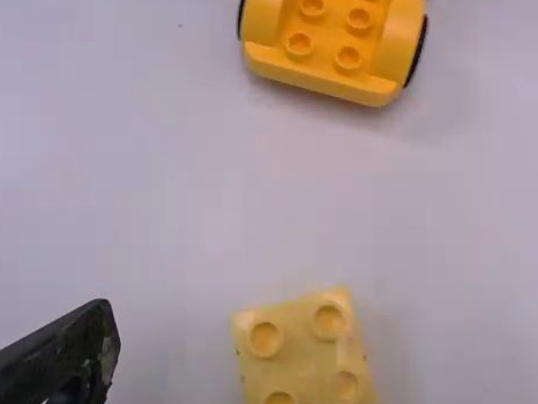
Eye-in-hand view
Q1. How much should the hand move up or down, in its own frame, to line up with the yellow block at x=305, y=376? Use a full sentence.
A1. The up/down offset of the yellow block at x=305, y=376 from the tool axis, in the gripper's frame, is 2.6 cm down.

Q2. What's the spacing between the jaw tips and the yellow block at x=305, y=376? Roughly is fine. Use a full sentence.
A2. The yellow block at x=305, y=376 is located 1 inch from the end effector's fingertips.

